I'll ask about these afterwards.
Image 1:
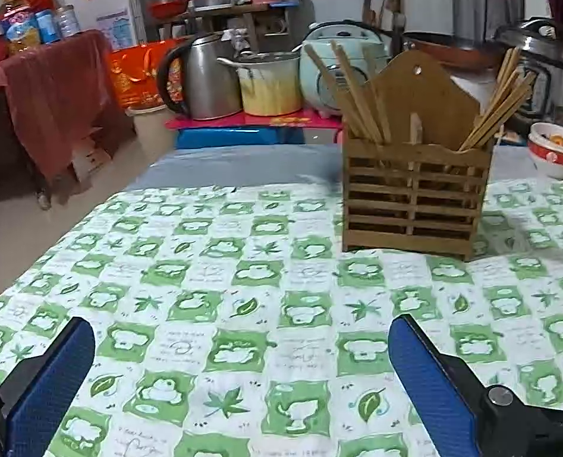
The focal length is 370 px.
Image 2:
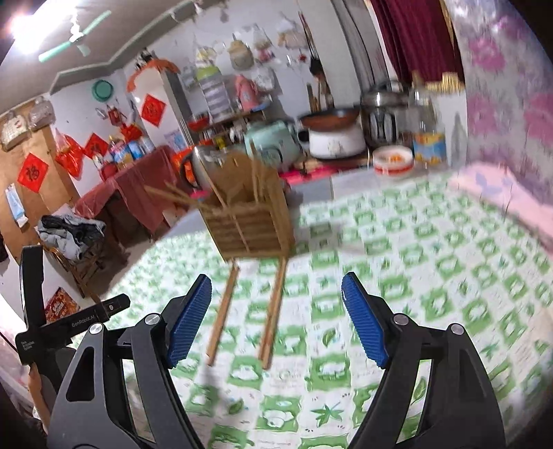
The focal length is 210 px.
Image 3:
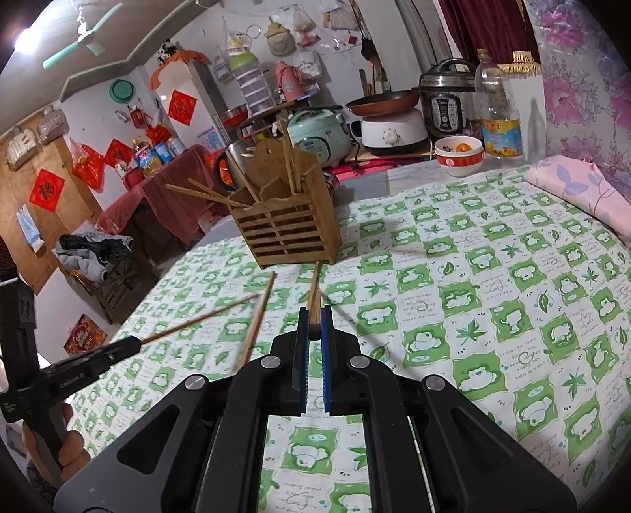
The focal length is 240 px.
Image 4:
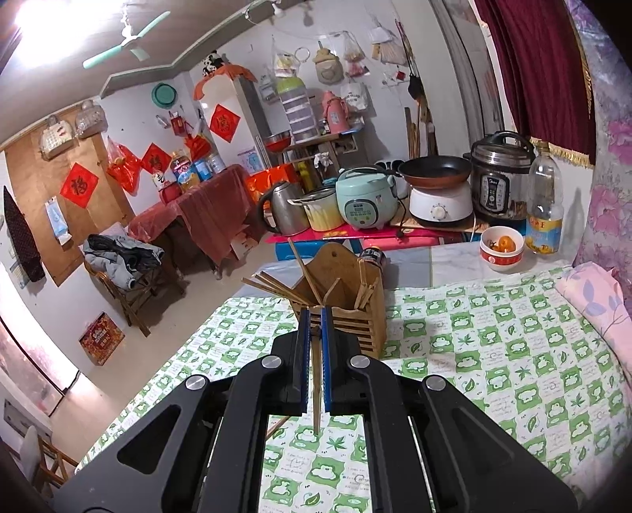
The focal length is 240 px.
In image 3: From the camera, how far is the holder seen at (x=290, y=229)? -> 34.9 centimeters
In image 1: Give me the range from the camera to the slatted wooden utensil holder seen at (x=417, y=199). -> 33.6 centimeters
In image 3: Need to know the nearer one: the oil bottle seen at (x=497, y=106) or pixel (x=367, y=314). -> pixel (x=367, y=314)
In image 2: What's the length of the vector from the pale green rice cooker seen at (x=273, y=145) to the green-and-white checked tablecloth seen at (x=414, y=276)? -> 66.9 centimeters
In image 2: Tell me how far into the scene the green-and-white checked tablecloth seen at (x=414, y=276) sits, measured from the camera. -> 23.9 centimeters
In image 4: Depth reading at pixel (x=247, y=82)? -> 194.7 centimeters
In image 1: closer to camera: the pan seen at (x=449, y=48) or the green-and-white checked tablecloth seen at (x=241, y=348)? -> the green-and-white checked tablecloth
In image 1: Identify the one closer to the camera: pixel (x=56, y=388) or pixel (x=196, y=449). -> pixel (x=56, y=388)
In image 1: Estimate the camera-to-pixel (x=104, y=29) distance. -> 184.6 centimeters
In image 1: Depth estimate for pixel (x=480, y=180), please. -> 30.5 centimeters
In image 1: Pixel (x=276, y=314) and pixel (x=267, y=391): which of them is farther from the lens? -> pixel (x=276, y=314)
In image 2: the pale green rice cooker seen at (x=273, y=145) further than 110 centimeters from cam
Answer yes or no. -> no
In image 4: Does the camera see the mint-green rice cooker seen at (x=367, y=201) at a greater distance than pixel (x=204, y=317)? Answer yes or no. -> no
